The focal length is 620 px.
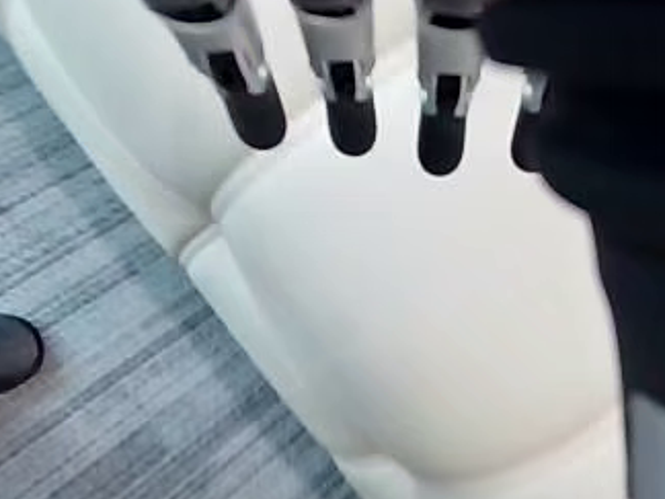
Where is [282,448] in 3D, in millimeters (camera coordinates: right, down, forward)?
(-44, 182, 575)

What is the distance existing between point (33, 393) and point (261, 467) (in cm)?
19.2

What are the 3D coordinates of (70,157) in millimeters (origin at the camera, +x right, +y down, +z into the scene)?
(-220, -78, 587)

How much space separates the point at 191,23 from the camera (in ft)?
0.366

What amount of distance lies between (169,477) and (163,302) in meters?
0.149

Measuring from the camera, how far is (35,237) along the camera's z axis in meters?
0.570

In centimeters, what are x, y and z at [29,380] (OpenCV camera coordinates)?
(-23.8, 10.7, 54.7)

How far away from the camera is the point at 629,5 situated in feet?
0.129

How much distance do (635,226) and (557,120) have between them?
1.1 cm

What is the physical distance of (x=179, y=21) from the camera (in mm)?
111

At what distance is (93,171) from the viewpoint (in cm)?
59.0

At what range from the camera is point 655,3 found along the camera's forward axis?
38mm

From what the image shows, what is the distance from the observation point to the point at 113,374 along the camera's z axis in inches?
22.05

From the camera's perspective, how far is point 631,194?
43mm

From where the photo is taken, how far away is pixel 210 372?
57.7 centimetres

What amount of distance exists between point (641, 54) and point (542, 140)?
1.2 centimetres
